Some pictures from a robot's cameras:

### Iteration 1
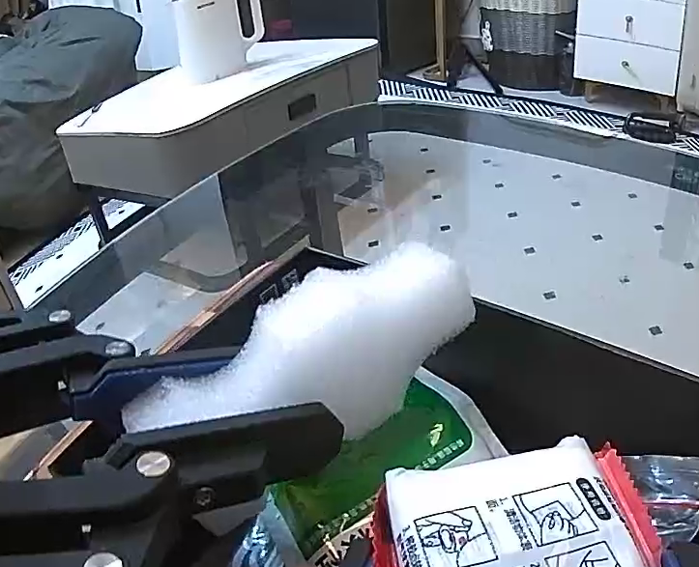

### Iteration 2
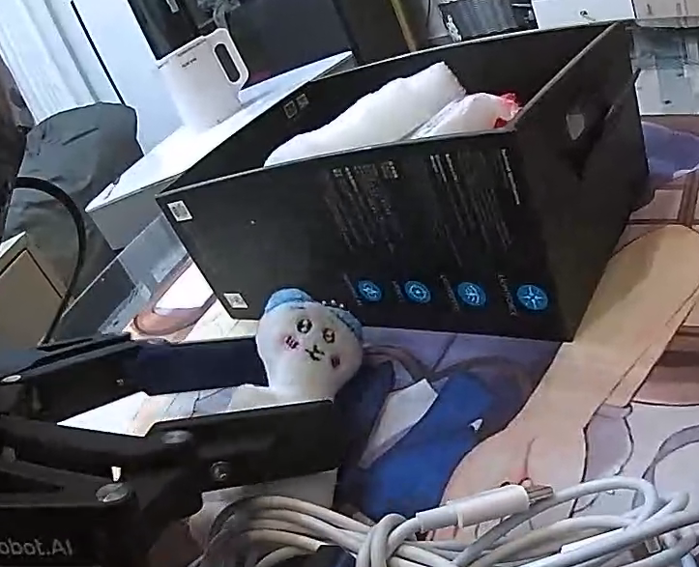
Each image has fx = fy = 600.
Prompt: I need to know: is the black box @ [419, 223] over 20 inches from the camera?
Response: No.

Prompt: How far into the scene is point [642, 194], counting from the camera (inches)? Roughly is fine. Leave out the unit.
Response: 9

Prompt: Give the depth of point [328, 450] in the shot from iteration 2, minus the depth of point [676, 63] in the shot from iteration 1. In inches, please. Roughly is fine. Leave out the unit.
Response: -55

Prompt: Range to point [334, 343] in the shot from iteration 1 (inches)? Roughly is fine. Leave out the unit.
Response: 6

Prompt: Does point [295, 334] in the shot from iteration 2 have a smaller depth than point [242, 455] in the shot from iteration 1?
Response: No.

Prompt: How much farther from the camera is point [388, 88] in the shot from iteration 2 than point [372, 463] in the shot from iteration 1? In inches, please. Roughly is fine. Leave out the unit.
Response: 3

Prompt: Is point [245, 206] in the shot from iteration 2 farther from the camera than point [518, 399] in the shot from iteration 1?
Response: Yes.

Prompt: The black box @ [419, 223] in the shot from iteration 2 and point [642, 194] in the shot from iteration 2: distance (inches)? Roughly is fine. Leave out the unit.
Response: 4

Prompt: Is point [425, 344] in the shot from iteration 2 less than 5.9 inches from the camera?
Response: No.

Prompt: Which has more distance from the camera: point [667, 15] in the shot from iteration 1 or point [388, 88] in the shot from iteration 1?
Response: point [388, 88] in the shot from iteration 1

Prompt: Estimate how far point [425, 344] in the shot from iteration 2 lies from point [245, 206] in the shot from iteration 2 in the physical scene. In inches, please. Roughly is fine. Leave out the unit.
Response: 3

